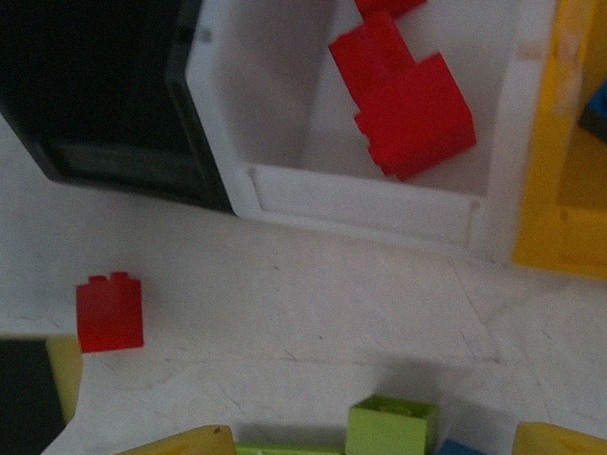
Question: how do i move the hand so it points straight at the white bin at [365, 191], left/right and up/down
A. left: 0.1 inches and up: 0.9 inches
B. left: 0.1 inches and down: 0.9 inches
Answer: A

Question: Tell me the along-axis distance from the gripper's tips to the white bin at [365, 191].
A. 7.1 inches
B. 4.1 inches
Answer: B

